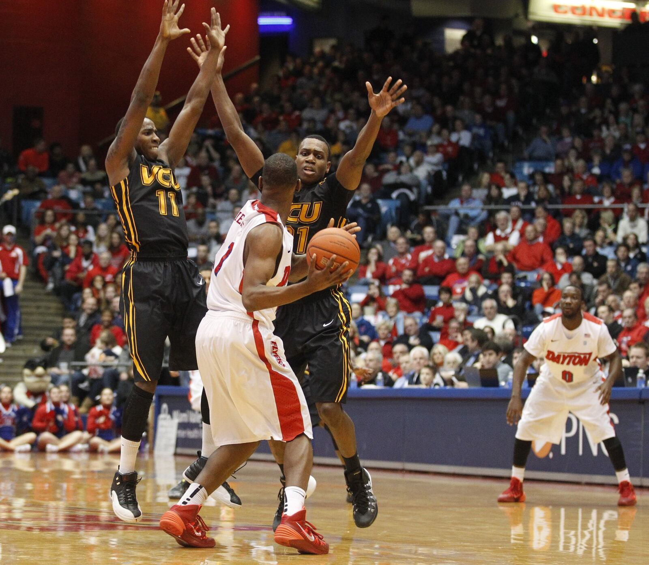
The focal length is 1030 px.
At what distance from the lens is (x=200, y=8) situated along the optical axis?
82.4 feet

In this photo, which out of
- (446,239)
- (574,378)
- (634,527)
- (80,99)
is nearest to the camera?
(634,527)

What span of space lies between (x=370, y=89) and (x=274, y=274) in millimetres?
1724

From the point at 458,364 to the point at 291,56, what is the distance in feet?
54.0

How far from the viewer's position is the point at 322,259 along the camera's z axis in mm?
5195

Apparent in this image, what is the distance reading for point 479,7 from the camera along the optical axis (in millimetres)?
25562

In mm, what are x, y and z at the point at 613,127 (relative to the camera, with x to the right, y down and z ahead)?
(5329, -2860, 19000)

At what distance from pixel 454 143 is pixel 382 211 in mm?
2595

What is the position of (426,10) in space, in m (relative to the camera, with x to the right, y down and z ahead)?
(2.56, -6.85, 25.98)

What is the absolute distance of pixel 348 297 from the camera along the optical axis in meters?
16.7

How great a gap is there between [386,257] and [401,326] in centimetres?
222

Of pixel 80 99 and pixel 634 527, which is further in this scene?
pixel 80 99

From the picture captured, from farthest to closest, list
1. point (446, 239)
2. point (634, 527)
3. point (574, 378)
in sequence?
1. point (446, 239)
2. point (574, 378)
3. point (634, 527)

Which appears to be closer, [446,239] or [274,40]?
[446,239]

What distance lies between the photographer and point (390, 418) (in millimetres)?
12430

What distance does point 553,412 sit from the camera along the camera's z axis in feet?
30.4

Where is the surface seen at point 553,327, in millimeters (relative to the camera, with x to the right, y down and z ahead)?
(2049, 399, 9219)

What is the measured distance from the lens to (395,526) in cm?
681

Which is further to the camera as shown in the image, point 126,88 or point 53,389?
point 126,88

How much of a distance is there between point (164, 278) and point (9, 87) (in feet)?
62.0

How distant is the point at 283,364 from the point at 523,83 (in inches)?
691

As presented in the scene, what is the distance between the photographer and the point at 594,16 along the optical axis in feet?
78.1

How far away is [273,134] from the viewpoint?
23031 mm
